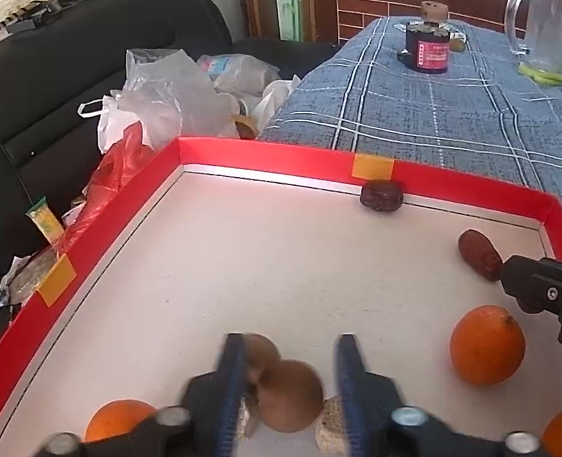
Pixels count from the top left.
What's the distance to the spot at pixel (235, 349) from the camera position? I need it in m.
Its depth is about 0.108 m.
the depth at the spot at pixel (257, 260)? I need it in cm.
19.9 cm, roughly.
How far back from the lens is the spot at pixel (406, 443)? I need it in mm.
Roughly 69 mm from the viewpoint.
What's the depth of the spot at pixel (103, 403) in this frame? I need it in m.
Around 0.137 m.
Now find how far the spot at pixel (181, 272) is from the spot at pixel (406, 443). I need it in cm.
14.9 cm
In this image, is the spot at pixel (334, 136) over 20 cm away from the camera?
Yep
